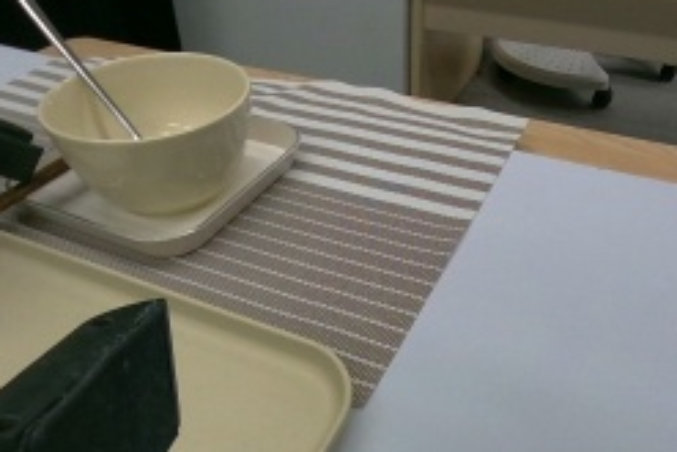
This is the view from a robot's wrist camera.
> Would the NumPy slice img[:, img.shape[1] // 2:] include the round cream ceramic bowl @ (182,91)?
no
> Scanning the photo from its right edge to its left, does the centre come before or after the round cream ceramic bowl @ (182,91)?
before
